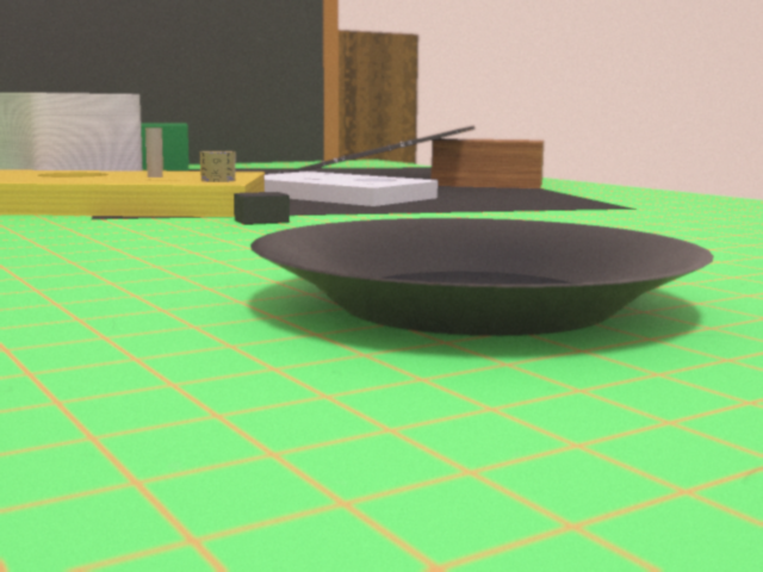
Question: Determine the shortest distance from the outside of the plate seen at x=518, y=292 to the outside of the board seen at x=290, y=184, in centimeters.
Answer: 23.5 cm

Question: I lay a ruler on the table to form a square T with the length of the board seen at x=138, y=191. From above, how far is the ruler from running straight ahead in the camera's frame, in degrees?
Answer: 1 degree

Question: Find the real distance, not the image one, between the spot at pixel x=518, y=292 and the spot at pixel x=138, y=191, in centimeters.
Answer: 35.8 cm

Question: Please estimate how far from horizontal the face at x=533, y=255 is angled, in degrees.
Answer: 29 degrees

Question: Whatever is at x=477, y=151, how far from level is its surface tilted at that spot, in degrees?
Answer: 90 degrees

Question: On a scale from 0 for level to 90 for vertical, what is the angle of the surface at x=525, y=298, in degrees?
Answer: 30 degrees

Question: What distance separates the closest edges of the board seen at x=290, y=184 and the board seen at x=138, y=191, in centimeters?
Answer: 1.7 cm

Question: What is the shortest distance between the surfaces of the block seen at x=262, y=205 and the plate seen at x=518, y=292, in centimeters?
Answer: 15.5 cm

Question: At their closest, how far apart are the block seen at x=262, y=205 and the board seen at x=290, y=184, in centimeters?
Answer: 9.2 cm

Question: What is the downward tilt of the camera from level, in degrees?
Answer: 11 degrees

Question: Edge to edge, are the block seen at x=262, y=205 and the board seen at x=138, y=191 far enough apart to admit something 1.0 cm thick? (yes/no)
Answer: Yes

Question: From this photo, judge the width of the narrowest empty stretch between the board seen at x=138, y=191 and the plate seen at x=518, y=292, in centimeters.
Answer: 19.0 cm

